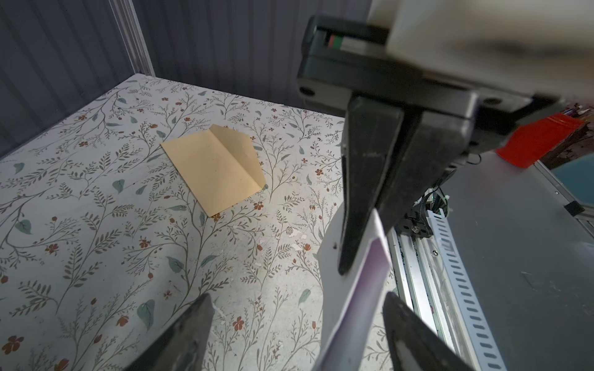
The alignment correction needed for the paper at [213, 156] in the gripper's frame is 6.9 inches to the left and 2.5 inches down.
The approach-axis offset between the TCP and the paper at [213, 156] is 14.7 inches.
